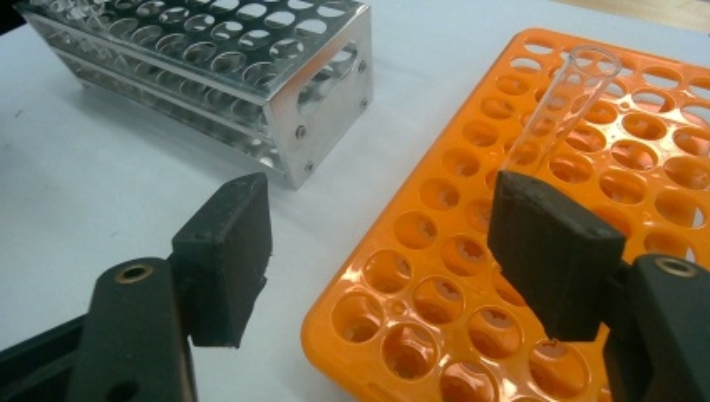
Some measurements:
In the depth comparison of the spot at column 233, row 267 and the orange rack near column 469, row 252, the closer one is the spot at column 233, row 267.
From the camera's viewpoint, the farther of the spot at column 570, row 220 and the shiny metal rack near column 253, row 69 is the shiny metal rack near column 253, row 69.
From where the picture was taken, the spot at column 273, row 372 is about 17 cm away.
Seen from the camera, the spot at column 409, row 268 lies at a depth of 15 cm.
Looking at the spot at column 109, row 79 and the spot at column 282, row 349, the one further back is the spot at column 109, row 79.
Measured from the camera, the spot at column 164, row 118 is 29 cm away.
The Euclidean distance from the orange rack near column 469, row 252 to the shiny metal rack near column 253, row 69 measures 14 cm.
